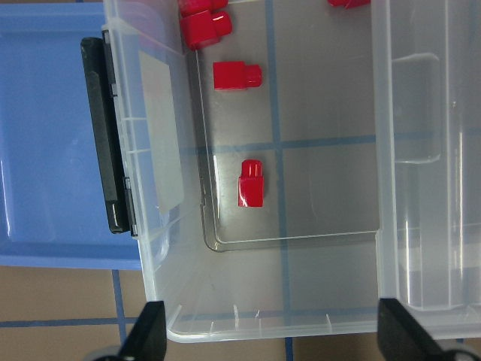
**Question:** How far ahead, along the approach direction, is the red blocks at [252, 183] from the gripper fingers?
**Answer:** 27.5 cm

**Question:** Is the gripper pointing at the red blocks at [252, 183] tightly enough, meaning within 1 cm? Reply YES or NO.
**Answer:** NO

